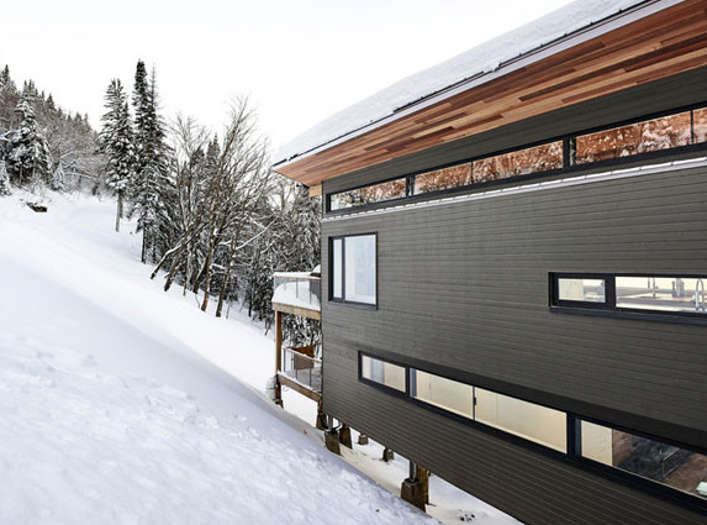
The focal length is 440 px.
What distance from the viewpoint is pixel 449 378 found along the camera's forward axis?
6.41 meters

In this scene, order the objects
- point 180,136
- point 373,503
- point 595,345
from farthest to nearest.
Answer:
point 180,136
point 373,503
point 595,345

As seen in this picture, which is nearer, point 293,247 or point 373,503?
point 373,503

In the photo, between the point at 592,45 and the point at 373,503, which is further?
the point at 373,503

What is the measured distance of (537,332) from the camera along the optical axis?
16.7 ft

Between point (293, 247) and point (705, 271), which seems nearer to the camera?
point (705, 271)

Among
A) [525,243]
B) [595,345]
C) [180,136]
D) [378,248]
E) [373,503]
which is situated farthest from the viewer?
[180,136]

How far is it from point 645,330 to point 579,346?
2.32 ft

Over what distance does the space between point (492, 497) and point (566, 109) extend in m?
4.94

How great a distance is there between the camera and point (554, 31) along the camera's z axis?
415 cm

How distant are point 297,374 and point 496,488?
23.0 feet

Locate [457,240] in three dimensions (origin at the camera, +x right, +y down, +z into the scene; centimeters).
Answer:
(149, -29, 626)

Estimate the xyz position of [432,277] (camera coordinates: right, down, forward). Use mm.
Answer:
(1218, 249, 6687)

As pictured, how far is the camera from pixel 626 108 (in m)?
4.40

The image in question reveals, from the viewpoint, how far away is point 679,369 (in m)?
3.84

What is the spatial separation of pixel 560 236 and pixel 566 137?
1.10 metres

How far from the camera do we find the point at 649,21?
3.66 m

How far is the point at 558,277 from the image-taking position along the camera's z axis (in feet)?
16.3

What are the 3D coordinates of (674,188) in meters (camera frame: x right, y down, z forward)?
(2.99, -0.68, 3.98)

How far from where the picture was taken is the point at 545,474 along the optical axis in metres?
4.98

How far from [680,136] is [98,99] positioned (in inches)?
1622

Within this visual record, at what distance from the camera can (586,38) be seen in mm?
3980

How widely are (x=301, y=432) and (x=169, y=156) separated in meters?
28.0
